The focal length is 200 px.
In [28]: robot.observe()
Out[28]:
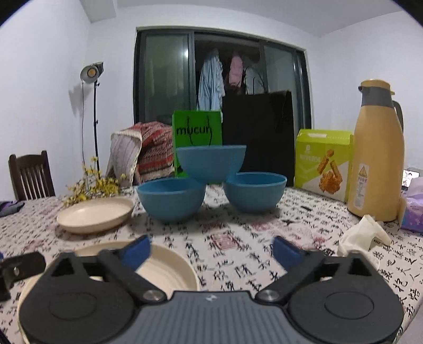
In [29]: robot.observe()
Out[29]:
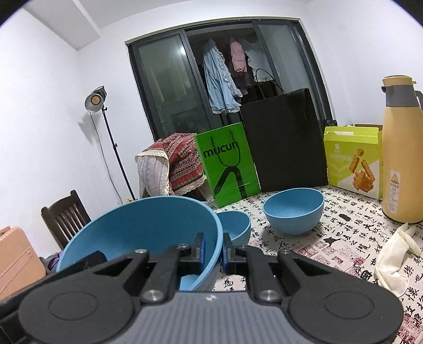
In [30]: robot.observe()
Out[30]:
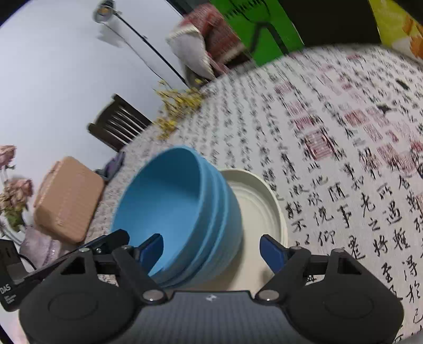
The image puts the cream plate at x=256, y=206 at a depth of 10 inches.
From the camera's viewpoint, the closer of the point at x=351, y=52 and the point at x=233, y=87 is the point at x=351, y=52.
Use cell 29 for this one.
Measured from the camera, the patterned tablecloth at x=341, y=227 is 15 inches away.
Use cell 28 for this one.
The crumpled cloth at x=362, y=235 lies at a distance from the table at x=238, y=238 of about 8 inches.
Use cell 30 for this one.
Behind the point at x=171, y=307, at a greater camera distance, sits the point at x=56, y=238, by 21 inches.
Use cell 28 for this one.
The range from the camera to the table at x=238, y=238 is 13 inches.
